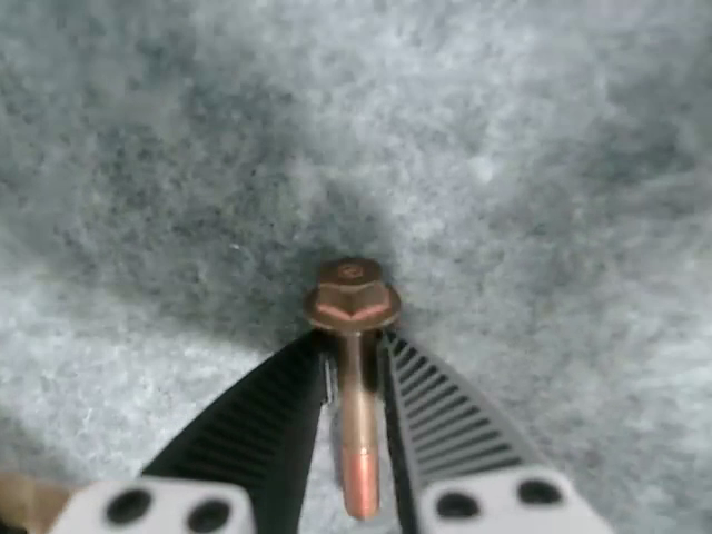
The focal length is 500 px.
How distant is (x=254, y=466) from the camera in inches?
3.38

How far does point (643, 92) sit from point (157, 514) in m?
0.107

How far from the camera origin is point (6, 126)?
97mm

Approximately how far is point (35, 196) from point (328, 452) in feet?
0.286

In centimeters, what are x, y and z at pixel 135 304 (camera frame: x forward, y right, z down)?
(11.1, -4.9, 0.8)

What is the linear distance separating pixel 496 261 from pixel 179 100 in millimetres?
71

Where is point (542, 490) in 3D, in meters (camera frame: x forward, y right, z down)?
(0.075, 0.028, 0.033)

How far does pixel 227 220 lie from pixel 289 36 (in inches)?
1.47

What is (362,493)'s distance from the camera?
0.122 metres

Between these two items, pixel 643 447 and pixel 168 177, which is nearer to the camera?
pixel 168 177

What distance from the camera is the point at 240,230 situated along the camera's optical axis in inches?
4.10

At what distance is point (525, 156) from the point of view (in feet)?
0.320

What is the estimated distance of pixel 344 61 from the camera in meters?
0.092

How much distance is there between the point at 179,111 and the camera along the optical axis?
0.313 ft

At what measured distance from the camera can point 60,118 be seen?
9.6cm

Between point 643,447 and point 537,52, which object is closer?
point 537,52

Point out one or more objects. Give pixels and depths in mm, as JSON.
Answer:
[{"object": "copper hex-head bolt", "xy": [354, 303], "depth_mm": 101}]
